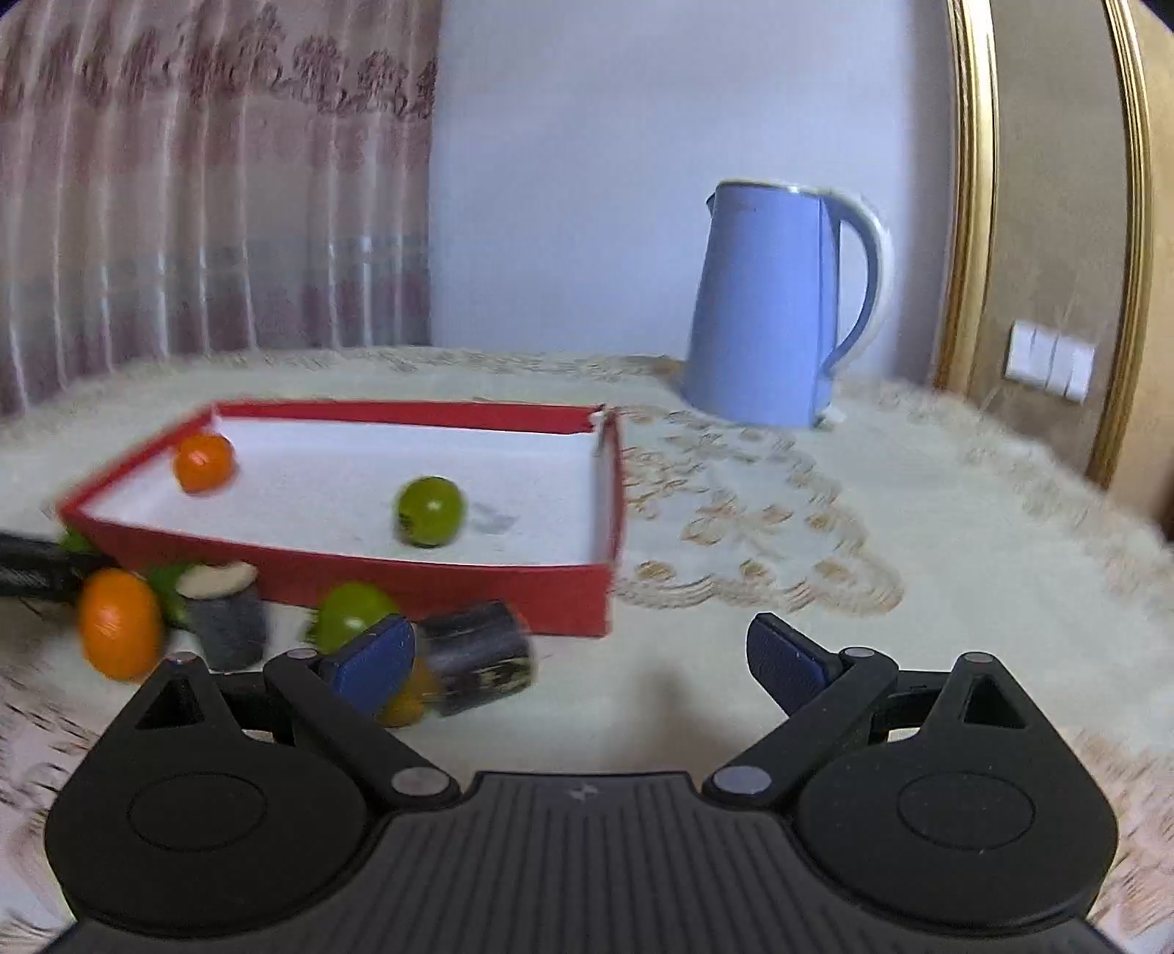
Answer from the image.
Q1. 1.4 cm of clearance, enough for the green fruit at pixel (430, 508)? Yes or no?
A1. No.

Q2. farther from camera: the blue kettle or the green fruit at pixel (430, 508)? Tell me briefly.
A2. The blue kettle, by depth.

